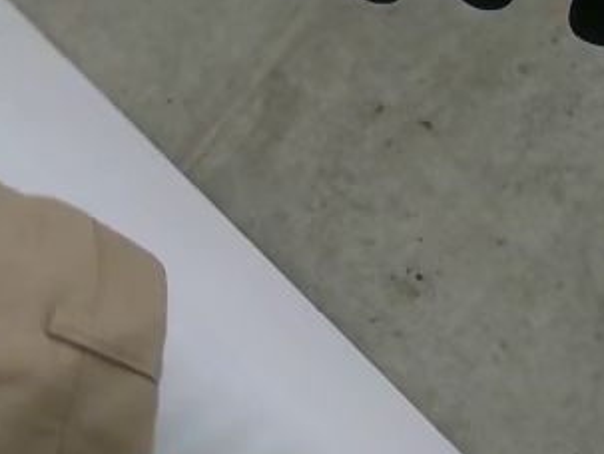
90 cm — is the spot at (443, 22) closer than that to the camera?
yes
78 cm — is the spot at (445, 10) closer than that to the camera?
yes
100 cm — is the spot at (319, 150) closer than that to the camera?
yes
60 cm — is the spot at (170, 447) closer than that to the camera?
yes
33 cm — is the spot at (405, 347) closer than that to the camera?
no
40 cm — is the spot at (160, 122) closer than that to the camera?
no
